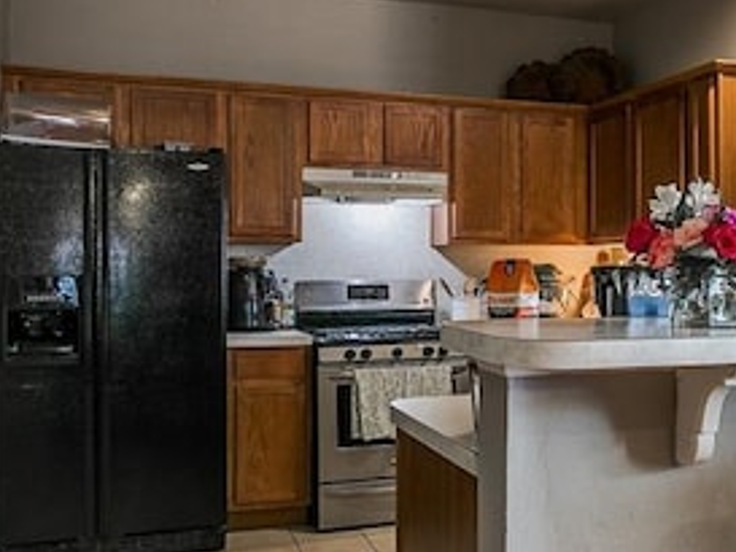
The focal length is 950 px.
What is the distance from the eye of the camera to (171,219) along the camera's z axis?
4.42 meters

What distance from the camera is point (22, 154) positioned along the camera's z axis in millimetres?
4290

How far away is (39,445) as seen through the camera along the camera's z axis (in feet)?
14.1

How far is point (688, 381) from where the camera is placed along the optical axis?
1.64 metres

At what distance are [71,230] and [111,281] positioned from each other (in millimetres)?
273

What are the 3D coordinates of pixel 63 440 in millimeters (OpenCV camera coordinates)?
(-1268, 697, 4318)

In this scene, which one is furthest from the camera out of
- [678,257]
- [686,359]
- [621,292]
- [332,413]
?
[332,413]

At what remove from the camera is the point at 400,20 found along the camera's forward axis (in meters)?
5.65

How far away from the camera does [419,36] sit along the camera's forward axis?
5.68m

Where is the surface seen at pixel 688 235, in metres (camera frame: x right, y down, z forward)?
(0.60, -0.08, 1.72)

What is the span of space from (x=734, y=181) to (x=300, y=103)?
7.54ft

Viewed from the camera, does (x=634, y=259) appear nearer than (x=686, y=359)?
No

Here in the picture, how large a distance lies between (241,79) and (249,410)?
1.86 m

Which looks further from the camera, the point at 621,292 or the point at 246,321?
the point at 246,321

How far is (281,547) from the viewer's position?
4.51 metres

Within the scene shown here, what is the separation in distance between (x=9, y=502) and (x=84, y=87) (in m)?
1.97

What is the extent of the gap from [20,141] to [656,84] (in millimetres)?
2980

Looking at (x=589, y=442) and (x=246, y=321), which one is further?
(x=246, y=321)

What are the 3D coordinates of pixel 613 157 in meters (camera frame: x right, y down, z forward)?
(1.39, -0.67, 5.24)

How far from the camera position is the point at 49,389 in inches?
169

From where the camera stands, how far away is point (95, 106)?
4.50m

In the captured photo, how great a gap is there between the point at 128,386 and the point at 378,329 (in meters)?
1.32

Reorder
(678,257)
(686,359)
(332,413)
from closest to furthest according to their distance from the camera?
(686,359) → (678,257) → (332,413)
